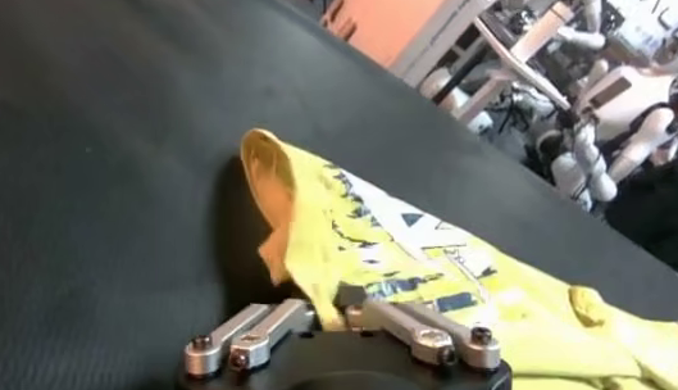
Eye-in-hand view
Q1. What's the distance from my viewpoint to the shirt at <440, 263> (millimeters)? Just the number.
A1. 304

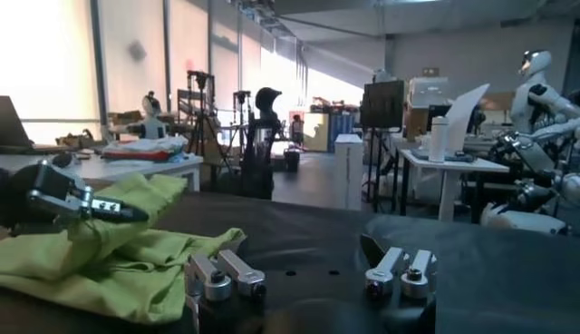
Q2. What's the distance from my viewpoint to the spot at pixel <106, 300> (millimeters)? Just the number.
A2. 294

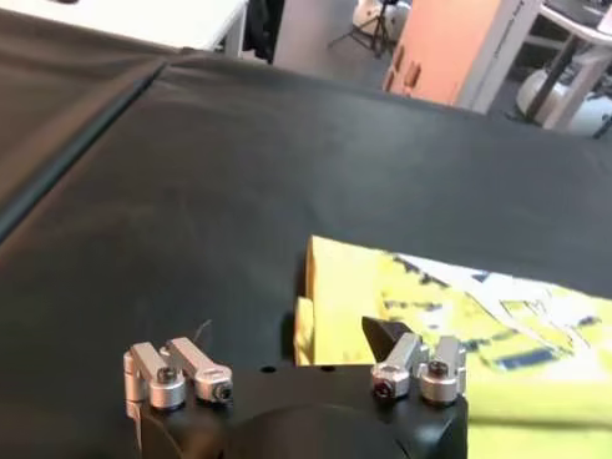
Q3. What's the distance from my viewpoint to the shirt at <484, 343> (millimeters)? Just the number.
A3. 290

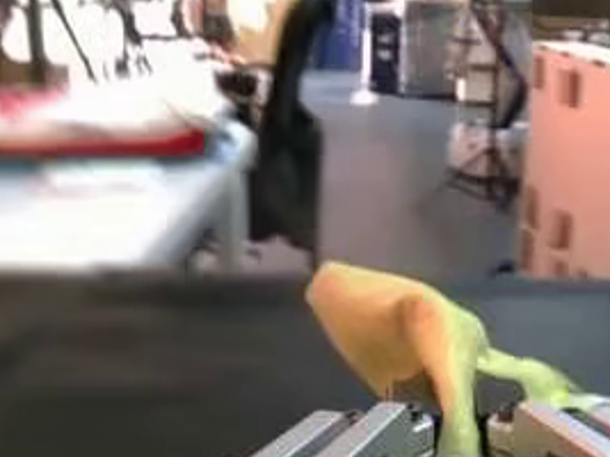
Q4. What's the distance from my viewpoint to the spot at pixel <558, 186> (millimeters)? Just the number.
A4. 1576

